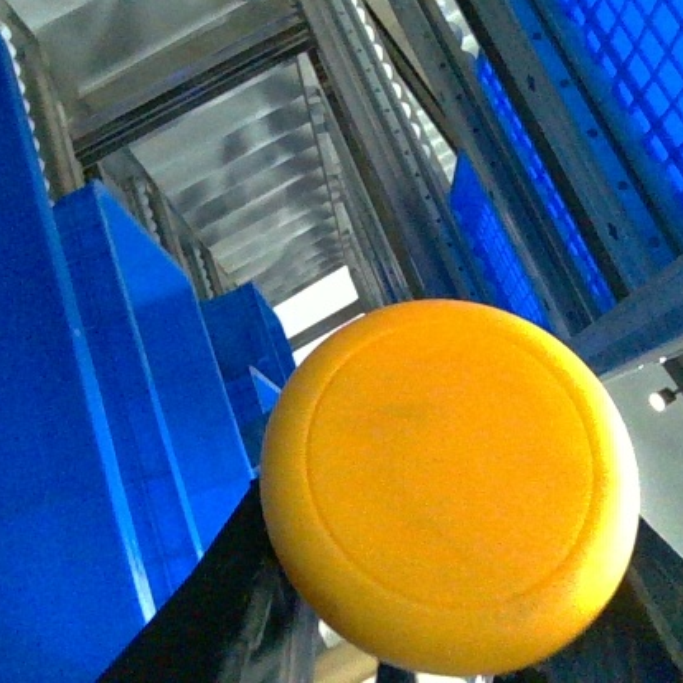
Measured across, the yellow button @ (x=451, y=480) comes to 4 cm.
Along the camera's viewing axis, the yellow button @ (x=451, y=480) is 7 cm out.
